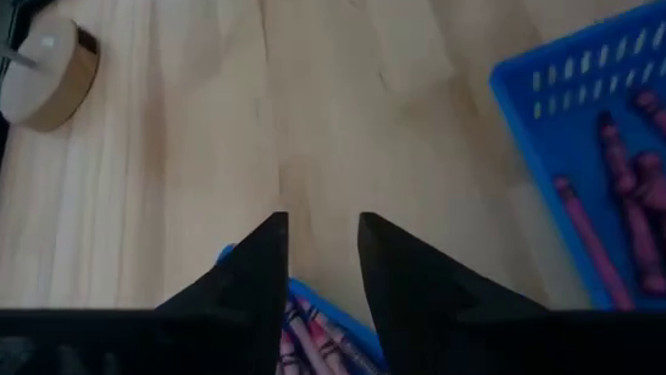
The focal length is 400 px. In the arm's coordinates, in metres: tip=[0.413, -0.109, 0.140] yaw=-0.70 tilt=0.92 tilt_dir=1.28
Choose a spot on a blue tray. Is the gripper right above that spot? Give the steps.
Blue tray: pixel (548, 87)
Spot straight below the gripper: (427, 298)
Error right in the picture ~ 0.078 m
Error up in the picture ~ 0.087 m
Picture right, in the arm's axes = (cos(yaw), sin(yaw)) = (cos(-0.70), sin(-0.70)) = (0.765, -0.644)
Picture up, in the arm's axes = (-sin(yaw), cos(yaw)) = (0.644, 0.765)
Move = error right * picture right + error up * picture up = 0.078 * (0.765, -0.644) + 0.087 * (0.644, 0.765) = (0.116, 0.016) m
New position = tip + move = (0.413, -0.109) + (0.116, 0.016) = (0.529, -0.093) m
Length of the move = sqrt(0.116**2 + 0.016**2) = 0.117 m
Lined up (within 0.02 m)? 0.117 >= 0.02, so no
